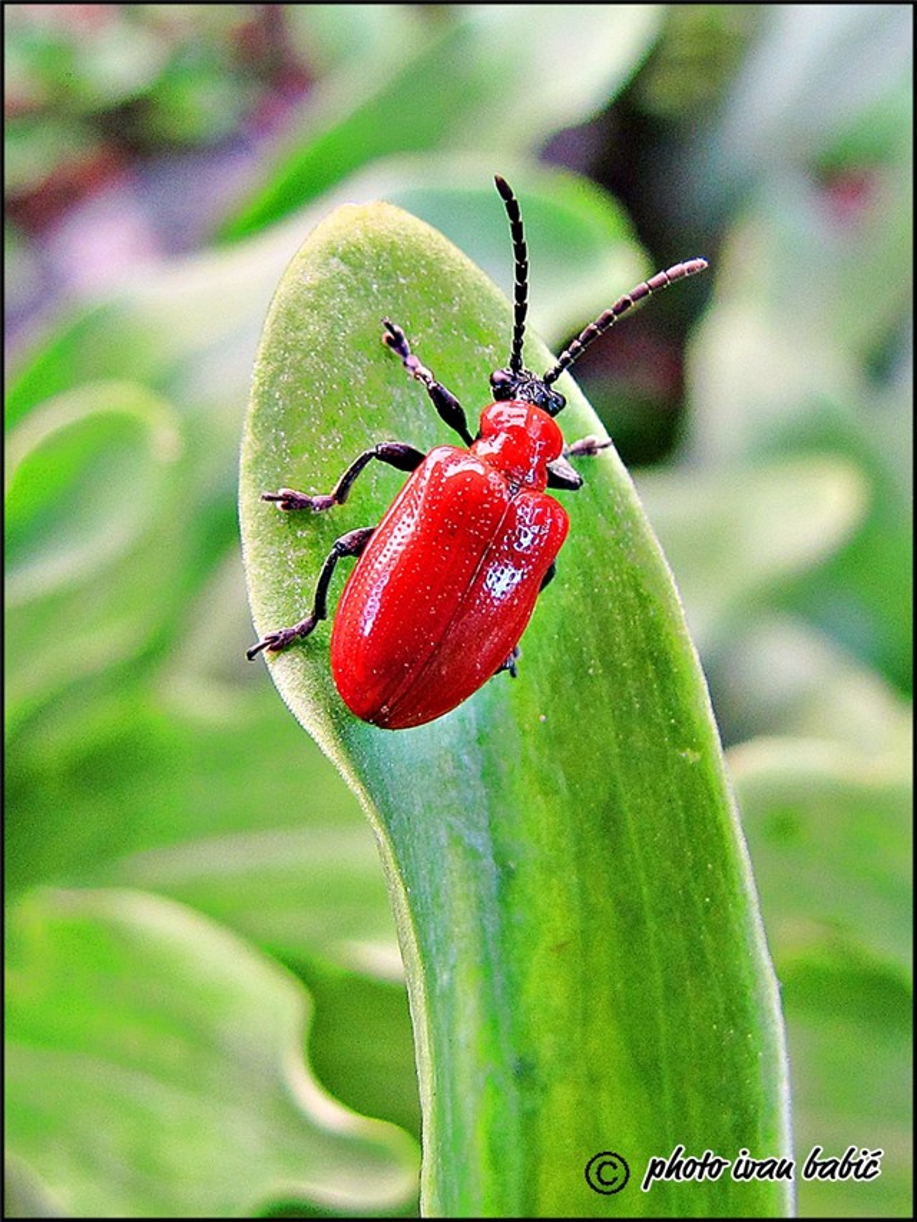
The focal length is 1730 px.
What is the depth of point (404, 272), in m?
0.036
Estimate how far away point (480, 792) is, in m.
0.034
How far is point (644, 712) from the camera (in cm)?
3.4
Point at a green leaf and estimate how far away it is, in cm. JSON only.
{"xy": [527, 785], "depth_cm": 3.5}
